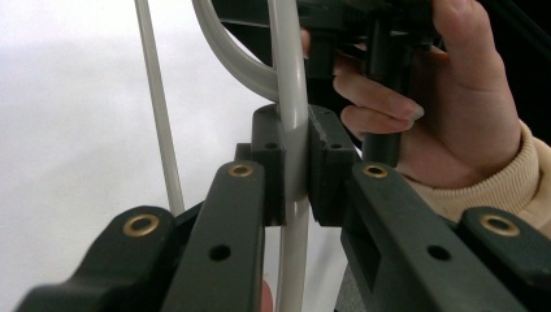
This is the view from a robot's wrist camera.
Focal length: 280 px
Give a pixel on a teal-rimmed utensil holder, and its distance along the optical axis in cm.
not found

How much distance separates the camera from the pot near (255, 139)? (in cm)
not in frame

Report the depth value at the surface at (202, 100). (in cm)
~33.8 centimetres

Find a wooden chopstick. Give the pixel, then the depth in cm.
not in this picture

